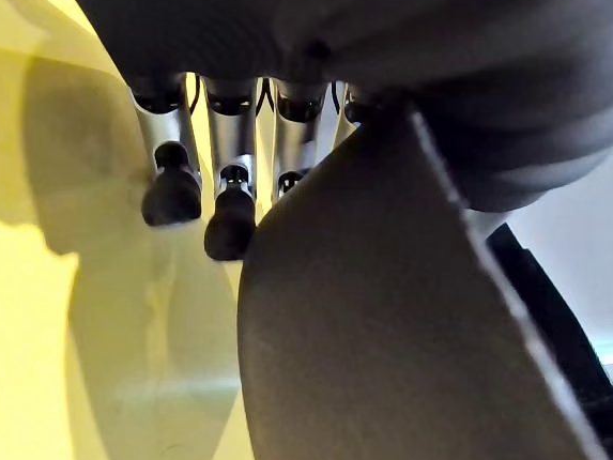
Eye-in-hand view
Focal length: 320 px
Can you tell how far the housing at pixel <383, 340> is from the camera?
5.8 centimeters

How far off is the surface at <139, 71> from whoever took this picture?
8.1 centimeters

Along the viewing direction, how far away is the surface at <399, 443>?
5.5 centimeters

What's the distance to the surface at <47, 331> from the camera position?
8.1 centimeters

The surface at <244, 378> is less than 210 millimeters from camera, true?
yes

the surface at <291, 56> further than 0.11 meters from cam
no

